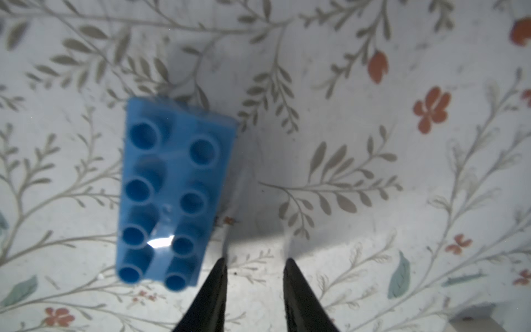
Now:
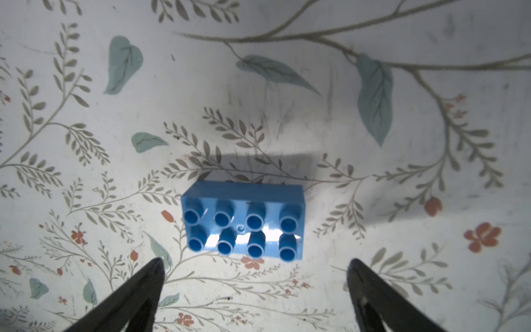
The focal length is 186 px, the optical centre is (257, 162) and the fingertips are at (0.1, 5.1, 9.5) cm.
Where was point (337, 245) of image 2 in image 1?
[264, 146]
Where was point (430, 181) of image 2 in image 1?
[373, 23]
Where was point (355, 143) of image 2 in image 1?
out of view
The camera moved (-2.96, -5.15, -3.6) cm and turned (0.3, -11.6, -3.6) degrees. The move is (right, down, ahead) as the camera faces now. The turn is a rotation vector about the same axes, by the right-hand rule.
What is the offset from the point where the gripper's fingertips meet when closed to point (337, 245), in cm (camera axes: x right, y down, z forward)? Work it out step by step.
Same point in image 1: (264, 146)
Lens distortion: small
Without the rotation = (264, 146) rotated by (-0.3, 11.6, 3.6) degrees = (304, 148)
Shift in y = 148 - 245 = -97 px
Pixels from centre = 148 - 162 = -14 px
Depth = (focal length * move down - pixels from centre * move ahead) / shift = (186 * (-5.15) - (-14) * (-3.6)) / (-97) = (-957.9 - 50.4) / (-97) = -1008.3 / (-97) = 10.4 cm
Right of the camera: about 4.5 cm
Down from the camera: about 4.3 cm
From the fingertips = (right, down, depth) - fingertips = (4.5, 4.3, 10.4) - (0.1, 5.1, 9.5) = (4.4, -0.8, 0.9) cm
Would closing now pinch that exact spot? maybe
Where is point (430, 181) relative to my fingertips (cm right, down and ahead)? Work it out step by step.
Same point in image 1: (373, 23)
Lens distortion: small
Without the rotation = (373, 23) rotated by (-0.3, 11.6, 3.6) degrees = (444, 10)
Shift in y = 10 - 181 = -171 px
Pixels from centre = 10 - 162 = -152 px
Depth = (focal length * move down - pixels from centre * move ahead) / shift = (186 * (-5.15) - (-152) * (-3.6)) / (-171) = (-957.9 - 547.2) / (-171) = -1505.1 / (-171) = 8.8 cm
Right of the camera = (x - centre x) * depth / focal length = (430 - 257) * 8.8 / 186 = 8.2 cm
Down from the camera = (y - centre y) * depth / focal length = (181 - 162) * 8.8 / 186 = 0.9 cm
From the fingertips = (right, down, depth) - fingertips = (8.2, 0.9, 8.8) - (0.1, 5.1, 9.5) = (8.1, -4.2, -0.7) cm
Would closing now pinch that exact spot? no
